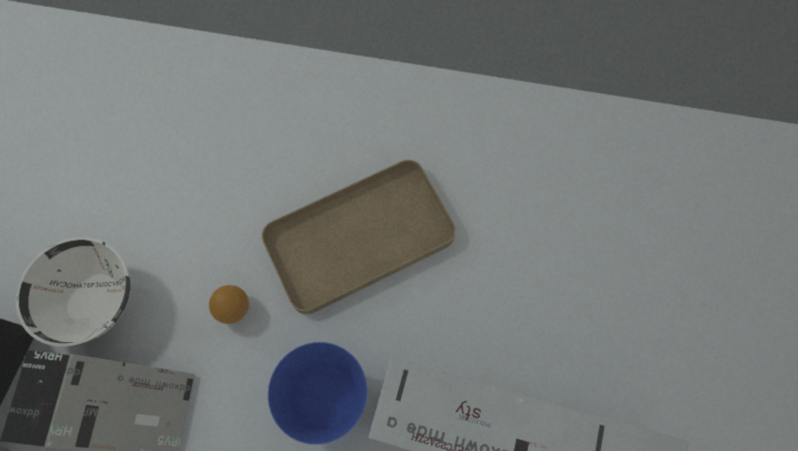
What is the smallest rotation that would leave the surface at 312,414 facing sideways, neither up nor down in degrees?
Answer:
90 degrees
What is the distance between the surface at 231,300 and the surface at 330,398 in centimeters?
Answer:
13.9 cm
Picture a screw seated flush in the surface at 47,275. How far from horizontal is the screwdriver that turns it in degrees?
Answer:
28 degrees
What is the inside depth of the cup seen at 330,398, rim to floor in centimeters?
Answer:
6.1 cm
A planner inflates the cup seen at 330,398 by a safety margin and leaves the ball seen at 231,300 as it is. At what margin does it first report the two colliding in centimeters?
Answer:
7.7 cm
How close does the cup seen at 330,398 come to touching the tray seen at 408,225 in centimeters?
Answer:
5.0 cm
